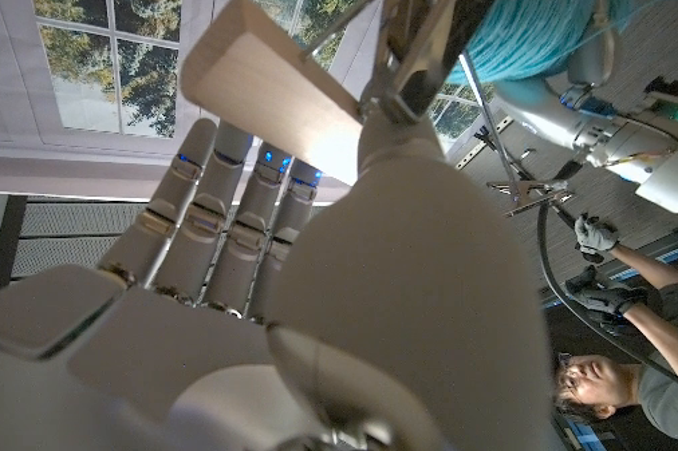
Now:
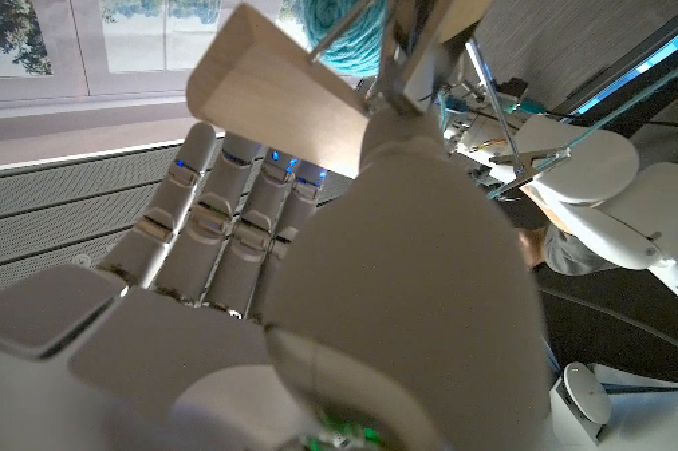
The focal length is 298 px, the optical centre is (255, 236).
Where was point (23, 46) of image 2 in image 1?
[160, 116]
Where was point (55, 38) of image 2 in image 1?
[184, 113]
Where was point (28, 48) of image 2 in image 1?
[163, 118]
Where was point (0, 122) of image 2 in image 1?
[124, 166]
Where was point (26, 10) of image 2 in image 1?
[170, 93]
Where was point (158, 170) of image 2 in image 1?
hidden
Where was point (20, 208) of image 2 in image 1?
[106, 231]
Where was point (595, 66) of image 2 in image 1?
out of view
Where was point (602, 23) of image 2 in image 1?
out of view
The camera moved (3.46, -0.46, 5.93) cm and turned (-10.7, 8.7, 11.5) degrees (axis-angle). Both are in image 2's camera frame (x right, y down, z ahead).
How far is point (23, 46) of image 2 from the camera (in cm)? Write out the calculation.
Match in image 1: (160, 116)
Lens distortion: small, but non-square pixels can throw off triangulation
Depth by eye ≈ 52.3 cm
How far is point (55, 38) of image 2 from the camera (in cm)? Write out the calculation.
Match in image 1: (184, 113)
Lens distortion: small, but non-square pixels can throw off triangulation
Depth by eye ≈ 53.5 cm
